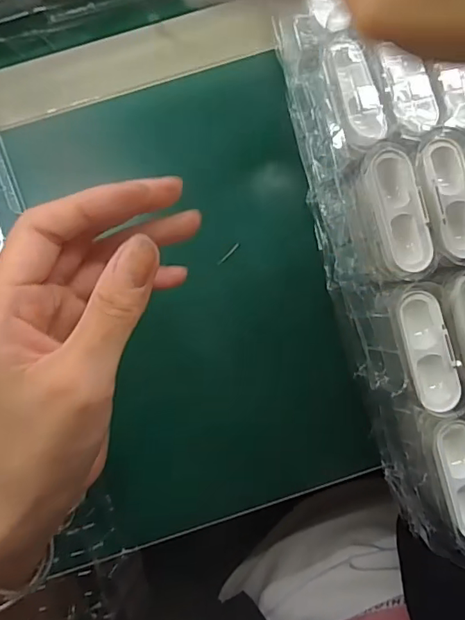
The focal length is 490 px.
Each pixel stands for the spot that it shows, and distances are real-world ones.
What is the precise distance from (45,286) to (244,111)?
0.650 feet

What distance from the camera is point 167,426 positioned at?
0.35m

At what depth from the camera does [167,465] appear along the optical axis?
0.35 m

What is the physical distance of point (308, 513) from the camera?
0.46 m

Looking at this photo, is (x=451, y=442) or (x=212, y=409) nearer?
(x=451, y=442)

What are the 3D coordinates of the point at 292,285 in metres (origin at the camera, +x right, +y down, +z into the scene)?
(0.045, -0.018, 0.354)

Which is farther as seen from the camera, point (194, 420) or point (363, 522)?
point (363, 522)

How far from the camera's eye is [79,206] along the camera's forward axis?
0.684 feet

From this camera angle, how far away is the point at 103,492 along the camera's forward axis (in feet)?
1.17

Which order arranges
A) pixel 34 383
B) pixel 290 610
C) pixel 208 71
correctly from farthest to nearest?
pixel 290 610 → pixel 208 71 → pixel 34 383

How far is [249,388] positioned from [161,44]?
24.7 cm

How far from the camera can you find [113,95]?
353mm

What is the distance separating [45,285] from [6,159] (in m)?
0.19

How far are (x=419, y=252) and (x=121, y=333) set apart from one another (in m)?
0.16

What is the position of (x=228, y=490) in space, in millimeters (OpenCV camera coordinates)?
(-1, 124, 350)

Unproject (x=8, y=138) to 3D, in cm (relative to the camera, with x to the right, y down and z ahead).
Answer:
(-15.2, -11.9, 36.0)

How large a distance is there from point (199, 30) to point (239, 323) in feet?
0.67

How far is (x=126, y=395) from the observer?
0.35 metres

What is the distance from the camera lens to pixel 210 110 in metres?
0.35

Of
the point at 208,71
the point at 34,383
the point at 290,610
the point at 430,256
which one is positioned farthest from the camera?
the point at 290,610

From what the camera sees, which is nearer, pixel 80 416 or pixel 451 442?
pixel 80 416

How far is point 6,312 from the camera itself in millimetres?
199

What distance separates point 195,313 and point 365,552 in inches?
8.95
